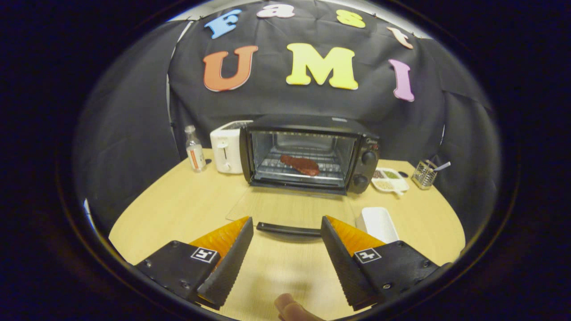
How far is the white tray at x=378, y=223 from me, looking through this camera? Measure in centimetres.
approx. 25.2 cm

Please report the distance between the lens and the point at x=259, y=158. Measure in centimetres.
approx. 41.4 cm

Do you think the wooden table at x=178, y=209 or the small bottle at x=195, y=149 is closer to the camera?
the wooden table

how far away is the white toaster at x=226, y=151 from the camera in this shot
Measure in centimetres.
approx. 41.2 cm

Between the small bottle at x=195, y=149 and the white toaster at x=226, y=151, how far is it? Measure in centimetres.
approx. 13.1 cm

